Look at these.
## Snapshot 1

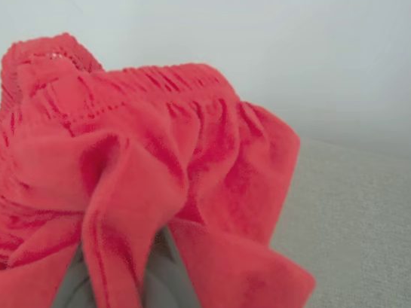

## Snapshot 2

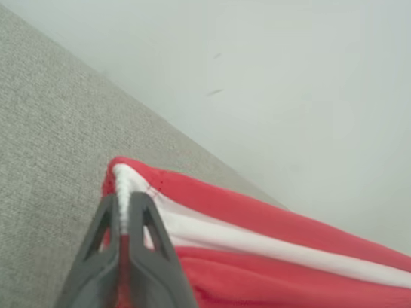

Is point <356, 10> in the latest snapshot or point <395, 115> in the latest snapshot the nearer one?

Point <356, 10> in the latest snapshot, it seems.

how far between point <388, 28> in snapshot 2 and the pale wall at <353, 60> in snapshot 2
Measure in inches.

Roughly 1.8 inches in a straight line.

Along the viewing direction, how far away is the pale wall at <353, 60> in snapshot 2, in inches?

Depth: 19.3 inches.

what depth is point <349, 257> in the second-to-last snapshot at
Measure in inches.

About 12.1 inches from the camera.

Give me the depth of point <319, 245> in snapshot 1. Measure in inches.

The camera is 12.2 inches from point <319, 245> in snapshot 1.

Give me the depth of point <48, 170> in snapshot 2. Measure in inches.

About 5.8 inches from the camera.

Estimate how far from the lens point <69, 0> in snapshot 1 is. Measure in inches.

Point <69, 0> in snapshot 1 sits about 17.9 inches away.

